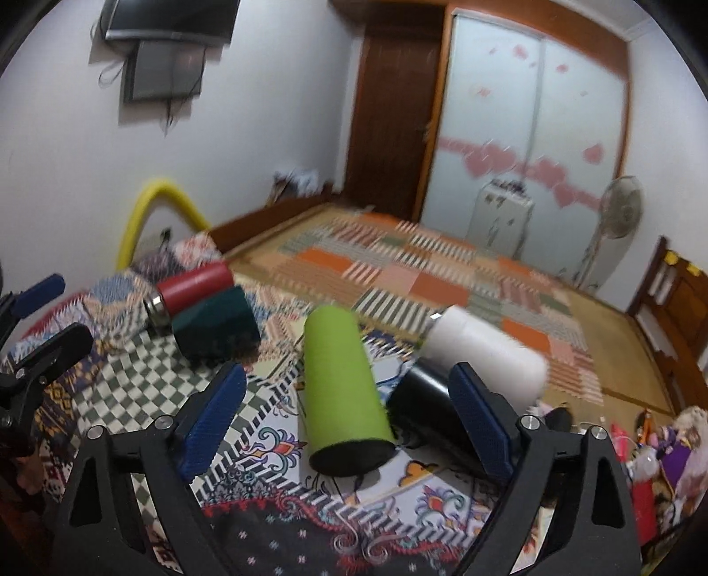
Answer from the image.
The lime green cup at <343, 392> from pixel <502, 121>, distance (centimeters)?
Straight line: 214.3 cm.
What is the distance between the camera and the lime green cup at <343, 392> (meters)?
Its depth is about 0.196 m.
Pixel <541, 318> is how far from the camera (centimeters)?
It's roughly 77.9 cm from the lens.
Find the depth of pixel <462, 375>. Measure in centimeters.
9.9 cm, roughly.
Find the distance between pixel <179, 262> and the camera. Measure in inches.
Its depth is about 24.8 in.
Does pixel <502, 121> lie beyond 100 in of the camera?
No.
